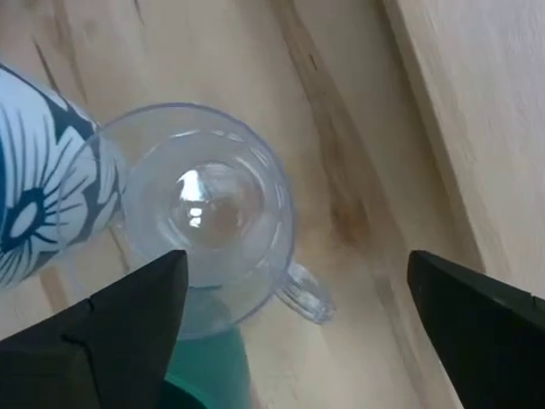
<question>How far is the surface at (x=252, y=42) located from the surface at (x=13, y=301)? No need to be exact. Answer in a sentence.</question>
<answer>Going straight from the surface at (x=252, y=42) to the surface at (x=13, y=301) covers 19 centimeters.</answer>
<question>How far is the surface at (x=25, y=210) located from the surface at (x=474, y=213)? No need to be exact. Answer in a sentence.</question>
<answer>Going straight from the surface at (x=25, y=210) to the surface at (x=474, y=213) covers 16 centimeters.</answer>
<question>How far is the surface at (x=288, y=367) located from the surface at (x=229, y=350)? No need to be exact. Answer in a sentence.</question>
<answer>Going straight from the surface at (x=288, y=367) to the surface at (x=229, y=350) covers 4 centimeters.</answer>
<question>How far off is the surface at (x=252, y=42) from whoever took this picture? No need to be exact. Answer in a sentence.</question>
<answer>The distance from the camera to the surface at (x=252, y=42) is 19 centimeters.</answer>
<question>Checking: how far is the surface at (x=234, y=341) from my camera right now? No need to be exact. Answer in a sentence.</question>
<answer>The surface at (x=234, y=341) sits 20 centimeters from the camera.</answer>
<question>How much more remote from the camera is the surface at (x=229, y=350) than the surface at (x=25, y=210)? No need to be exact. Answer in a sentence.</question>
<answer>With the surface at (x=25, y=210) set to zero depth, the surface at (x=229, y=350) sits at 9 centimeters.</answer>
<question>What's the camera's distance to the surface at (x=13, y=301)? No need to be exact. Answer in a sentence.</question>
<answer>The z-distance from the camera to the surface at (x=13, y=301) is 20 centimeters.</answer>
